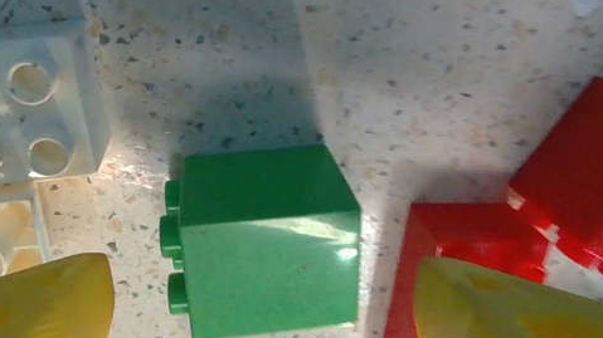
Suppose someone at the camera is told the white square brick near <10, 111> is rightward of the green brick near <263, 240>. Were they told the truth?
no
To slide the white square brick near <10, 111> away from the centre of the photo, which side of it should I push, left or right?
right
